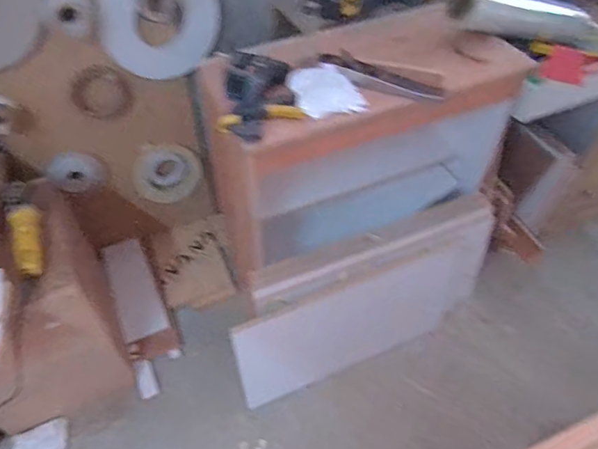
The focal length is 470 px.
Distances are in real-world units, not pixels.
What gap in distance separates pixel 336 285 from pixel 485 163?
0.66 metres

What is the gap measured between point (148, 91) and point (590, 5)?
4.635ft

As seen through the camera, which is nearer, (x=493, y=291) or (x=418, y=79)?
(x=418, y=79)

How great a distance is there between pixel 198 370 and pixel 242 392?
7.01 inches

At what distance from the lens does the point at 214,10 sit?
144.1cm

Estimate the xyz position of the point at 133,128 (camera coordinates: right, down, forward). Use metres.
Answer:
(-0.595, -0.343, 1.628)

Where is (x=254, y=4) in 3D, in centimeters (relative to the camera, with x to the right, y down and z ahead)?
(-13.9, -68.4, 143.8)

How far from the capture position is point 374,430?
1602 mm

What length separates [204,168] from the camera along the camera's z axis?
1768mm

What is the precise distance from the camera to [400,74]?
115.4cm

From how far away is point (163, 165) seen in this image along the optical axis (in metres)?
1.74

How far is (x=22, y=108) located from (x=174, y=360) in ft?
3.11

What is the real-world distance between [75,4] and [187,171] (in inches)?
27.52

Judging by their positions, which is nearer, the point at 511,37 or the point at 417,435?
the point at 511,37

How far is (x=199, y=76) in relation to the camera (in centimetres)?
156.4

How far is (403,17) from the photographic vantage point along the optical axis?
1.35m

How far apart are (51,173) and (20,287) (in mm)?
511

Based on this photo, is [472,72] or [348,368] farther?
[348,368]

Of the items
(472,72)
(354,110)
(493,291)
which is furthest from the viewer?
(493,291)

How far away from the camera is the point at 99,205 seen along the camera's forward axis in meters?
1.72

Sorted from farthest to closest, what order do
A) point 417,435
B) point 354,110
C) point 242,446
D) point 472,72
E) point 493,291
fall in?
1. point 493,291
2. point 417,435
3. point 242,446
4. point 472,72
5. point 354,110

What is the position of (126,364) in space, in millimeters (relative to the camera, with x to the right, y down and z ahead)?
(-593, 479, 1564)

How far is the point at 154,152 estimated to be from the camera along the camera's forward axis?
170.9cm
